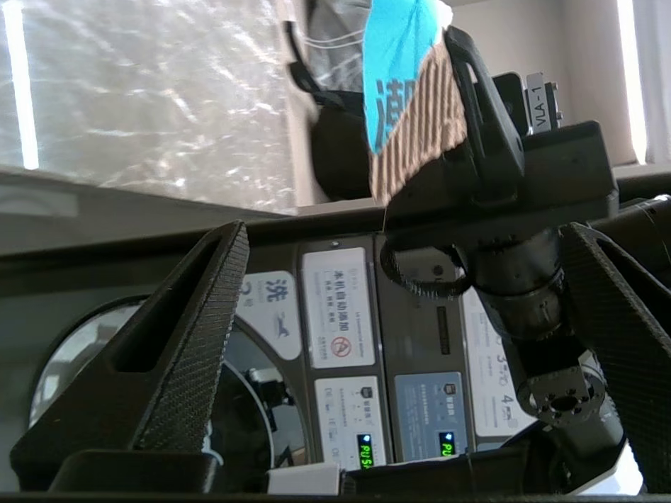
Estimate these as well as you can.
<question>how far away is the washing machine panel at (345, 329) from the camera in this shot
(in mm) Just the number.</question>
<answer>749</answer>
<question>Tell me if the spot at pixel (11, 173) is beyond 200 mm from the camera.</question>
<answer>yep</answer>
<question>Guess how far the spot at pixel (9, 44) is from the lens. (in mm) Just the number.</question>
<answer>291</answer>
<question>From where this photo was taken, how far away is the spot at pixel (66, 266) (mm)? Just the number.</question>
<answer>916</answer>
